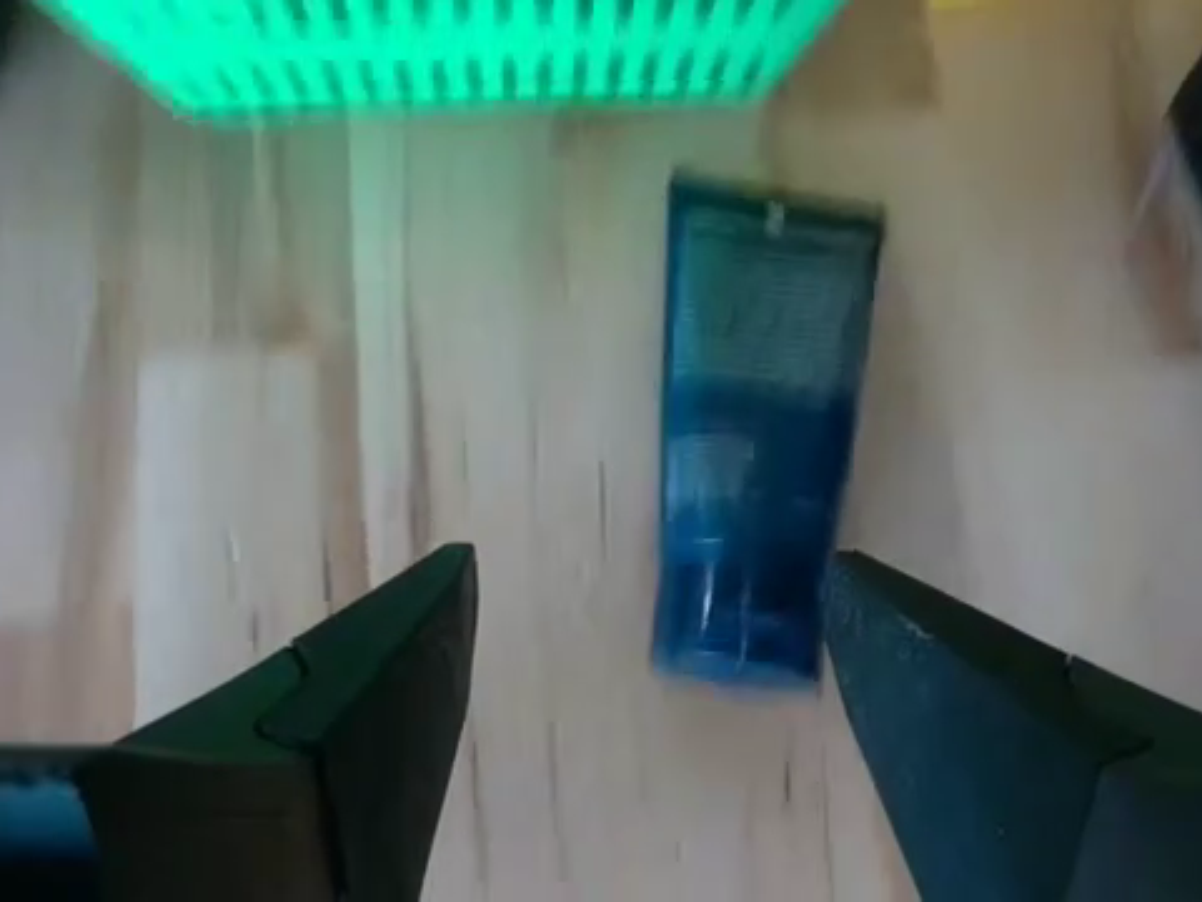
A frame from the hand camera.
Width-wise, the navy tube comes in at 1.3 inches.
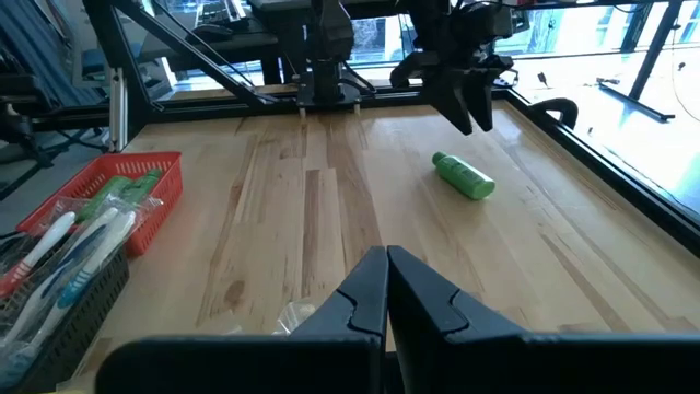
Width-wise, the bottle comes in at 1.4 inches.
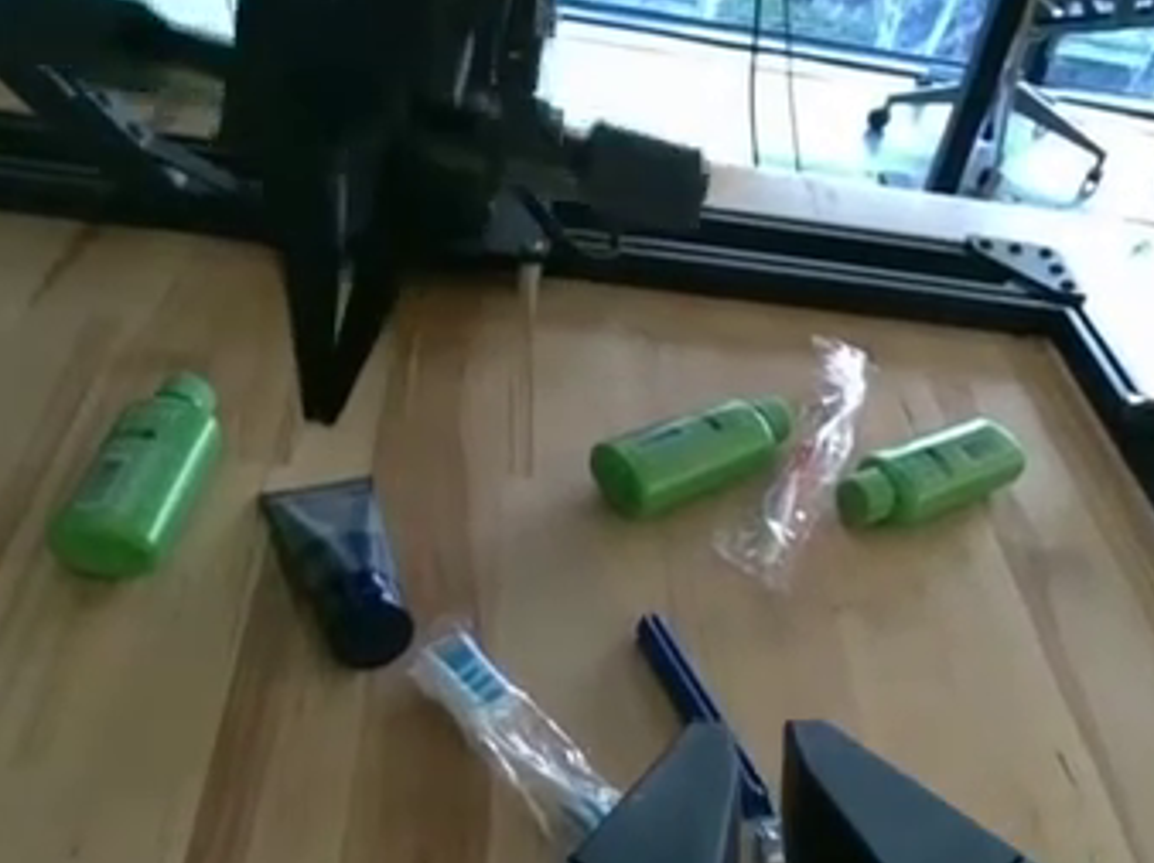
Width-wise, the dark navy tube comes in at 1.5 inches.
